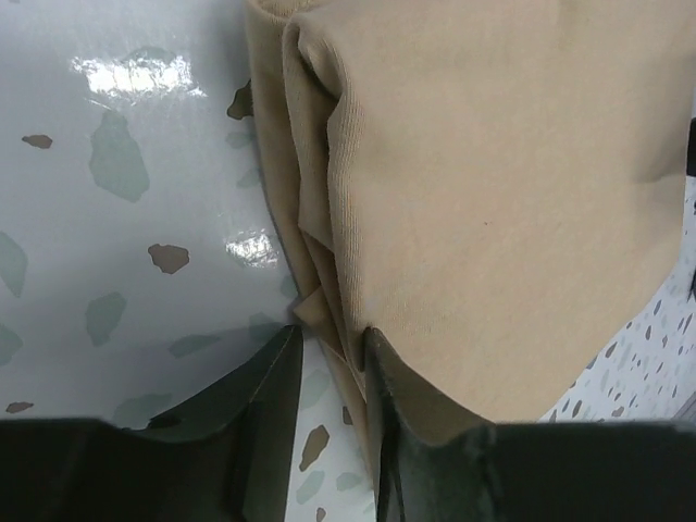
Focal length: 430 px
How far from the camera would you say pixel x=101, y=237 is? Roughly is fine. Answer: about 11 centimeters
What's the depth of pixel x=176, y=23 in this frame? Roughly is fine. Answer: about 10 centimeters
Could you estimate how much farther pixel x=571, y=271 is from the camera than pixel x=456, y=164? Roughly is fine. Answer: about 6 centimeters
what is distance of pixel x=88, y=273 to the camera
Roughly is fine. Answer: about 11 centimeters
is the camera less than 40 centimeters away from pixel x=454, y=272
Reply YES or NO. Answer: YES
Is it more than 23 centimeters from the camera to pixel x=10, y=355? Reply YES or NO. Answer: NO
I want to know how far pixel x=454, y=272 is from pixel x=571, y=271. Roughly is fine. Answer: about 8 centimeters
